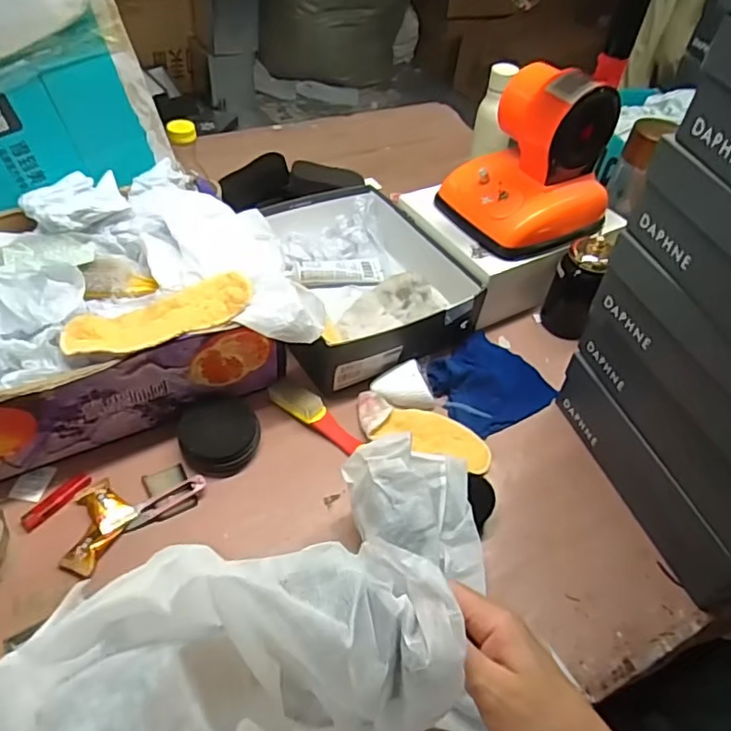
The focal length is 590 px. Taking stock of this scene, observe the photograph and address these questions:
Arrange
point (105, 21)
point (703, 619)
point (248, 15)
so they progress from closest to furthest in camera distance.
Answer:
1. point (703, 619)
2. point (105, 21)
3. point (248, 15)

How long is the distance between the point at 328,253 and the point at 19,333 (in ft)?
1.519

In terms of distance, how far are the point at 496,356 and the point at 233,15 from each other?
2.254m

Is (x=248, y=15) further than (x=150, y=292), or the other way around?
(x=248, y=15)

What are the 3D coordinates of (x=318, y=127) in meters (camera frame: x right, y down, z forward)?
(-0.102, -0.519, 1.277)

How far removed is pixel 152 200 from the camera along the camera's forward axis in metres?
0.729

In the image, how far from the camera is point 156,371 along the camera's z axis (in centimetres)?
65.0

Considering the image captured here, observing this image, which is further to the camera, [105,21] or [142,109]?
[142,109]

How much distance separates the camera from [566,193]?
839 mm

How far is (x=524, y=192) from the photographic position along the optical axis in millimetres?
822

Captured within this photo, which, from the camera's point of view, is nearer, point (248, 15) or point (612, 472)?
point (612, 472)

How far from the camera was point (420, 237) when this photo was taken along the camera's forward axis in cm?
92.1

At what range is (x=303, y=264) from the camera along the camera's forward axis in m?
0.912

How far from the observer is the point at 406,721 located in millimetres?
322

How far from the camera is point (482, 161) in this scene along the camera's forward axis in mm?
855

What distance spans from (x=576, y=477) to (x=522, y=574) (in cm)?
14.9

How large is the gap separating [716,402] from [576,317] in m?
0.371

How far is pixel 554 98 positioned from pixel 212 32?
2.173 m

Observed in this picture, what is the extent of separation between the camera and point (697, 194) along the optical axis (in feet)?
1.583

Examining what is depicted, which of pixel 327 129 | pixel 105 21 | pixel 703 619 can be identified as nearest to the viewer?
pixel 703 619

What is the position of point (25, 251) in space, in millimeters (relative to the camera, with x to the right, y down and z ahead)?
(-390, -131, 673)

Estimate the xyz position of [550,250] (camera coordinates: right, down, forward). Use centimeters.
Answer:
(26.4, -16.5, 84.0)

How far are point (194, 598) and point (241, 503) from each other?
41.2 cm
